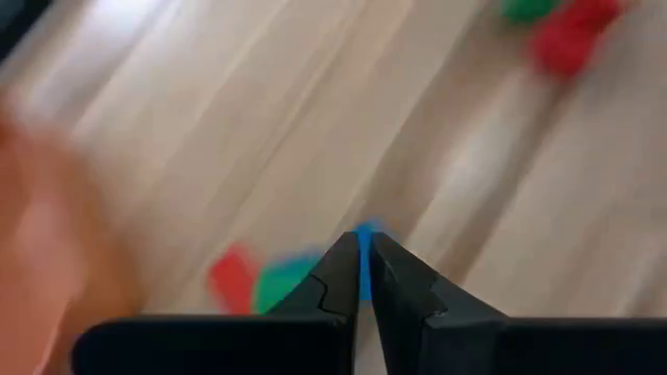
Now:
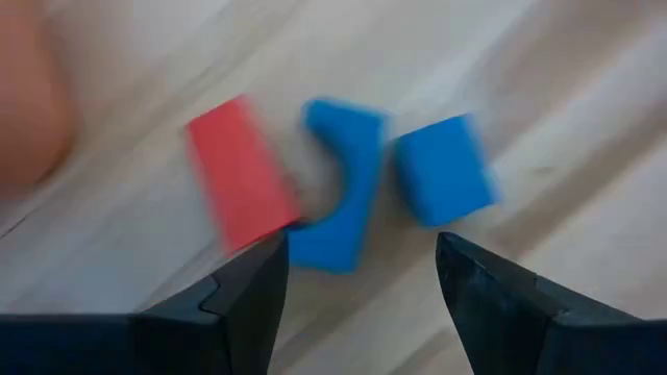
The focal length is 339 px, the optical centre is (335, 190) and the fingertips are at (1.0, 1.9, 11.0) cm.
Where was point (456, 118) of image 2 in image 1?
[360, 227]
